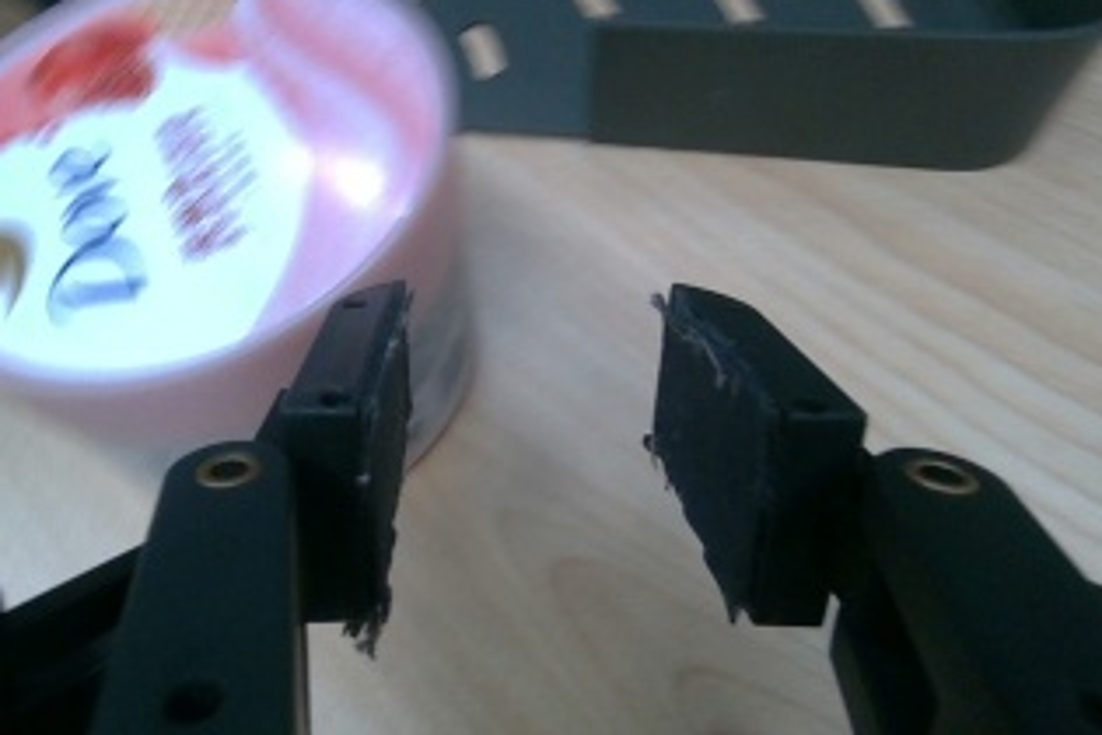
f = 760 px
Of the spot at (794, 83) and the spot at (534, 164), the spot at (534, 164) is lower.
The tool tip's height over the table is 0.058 metres.
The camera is 0.158 metres above the table.
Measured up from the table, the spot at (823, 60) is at 0.035 metres.
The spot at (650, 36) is 0.038 metres above the table.
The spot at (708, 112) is 0.016 metres above the table.
